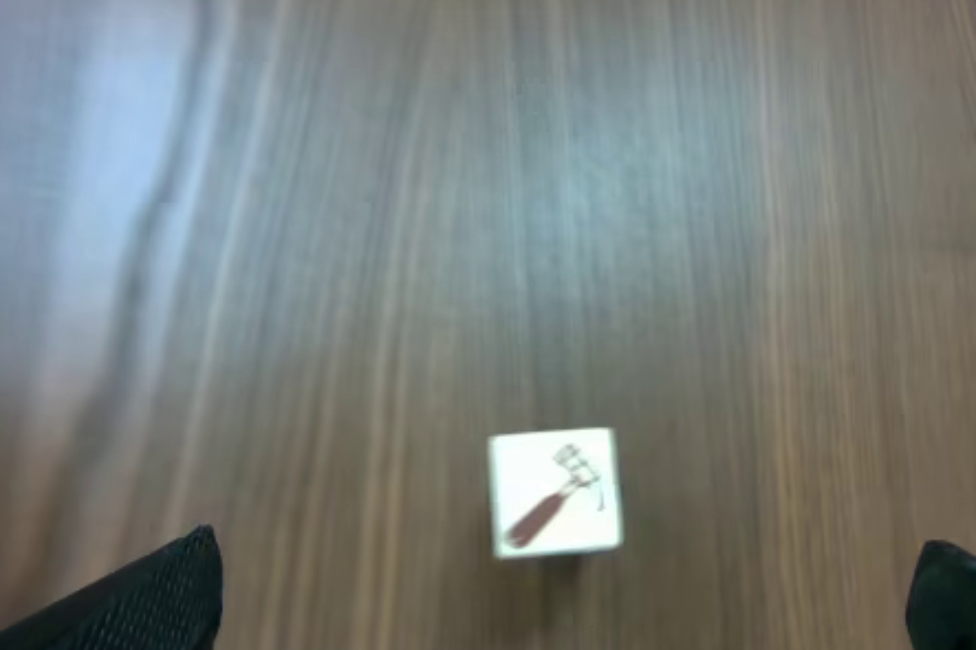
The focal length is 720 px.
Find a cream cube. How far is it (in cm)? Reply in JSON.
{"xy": [556, 501], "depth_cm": 17.5}
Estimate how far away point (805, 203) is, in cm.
29.6
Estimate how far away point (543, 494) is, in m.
0.175
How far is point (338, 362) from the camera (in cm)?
26.9
